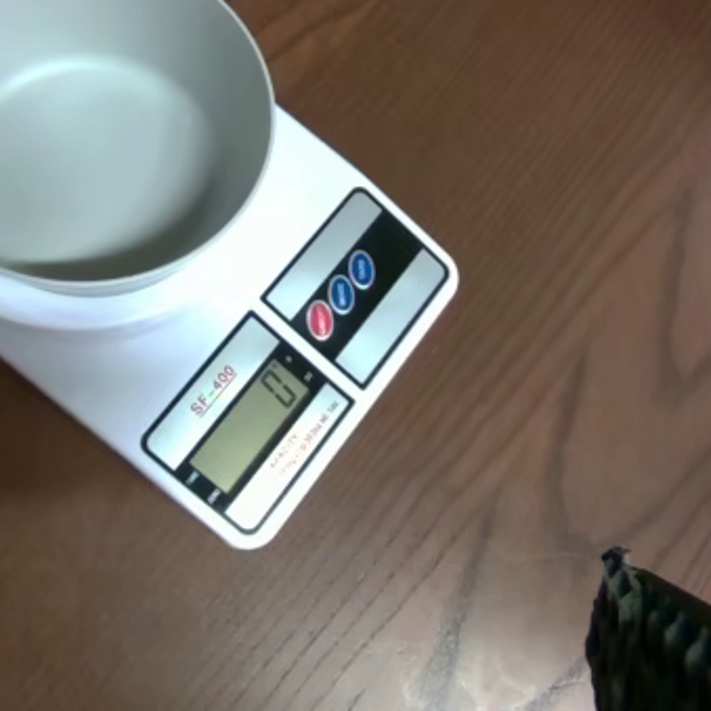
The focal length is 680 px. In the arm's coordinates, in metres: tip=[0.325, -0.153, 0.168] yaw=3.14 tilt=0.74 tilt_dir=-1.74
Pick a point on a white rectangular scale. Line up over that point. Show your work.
White rectangular scale: at (227, 391)
Spot straight below the gripper: (198, 571)
Offset right in the image ≈ 0.008 m
Offset up in the image ≈ 0.066 m
Image right, in the arm's axes = (cos(yaw), sin(yaw)) = (cos(3.14), sin(3.14)) = (-1.000, 0.002)
Image up, in the arm's axes = (-sin(yaw), cos(yaw)) = (-0.002, -1.000)
Move = offset right × image right + offset up × image up = 0.008 × (-1.000, 0.002) + 0.066 × (-0.002, -1.000) = (-0.008, -0.066) m
Goal = tip + move = (0.325, -0.153) + (-0.008, -0.066) = (0.317, -0.219) m
Distance to move = √((-0.008)² + (-0.066)²) = 0.066 m
Already lined up (within 0.02 m)? 0.066 ≥ 0.02, so no
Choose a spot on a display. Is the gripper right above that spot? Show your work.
Display: at (221, 460)
Spot straight below the gripper: (198, 571)
Offset right in the image ≈ 0.006 m
Offset up in the image ≈ 0.040 m
Image right, in the arm's axes = (cos(yaw), sin(yaw)) = (cos(3.14), sin(3.14)) = (-1.000, 0.002)
Image up, in the arm's axes = (-sin(yaw), cos(yaw)) = (-0.002, -1.000)
Move = offset right × image right + offset up × image up = 0.006 × (-1.000, 0.002) + 0.040 × (-0.002, -1.000) = (-0.006, -0.040) m
Goal = tip + move = (0.325, -0.153) + (-0.006, -0.040) = (0.319, -0.193) m
Distance to move = √((-0.006)² + (-0.040)²) = 0.040 m
Lined up (within 0.02 m)? 0.040 ≥ 0.02, so no
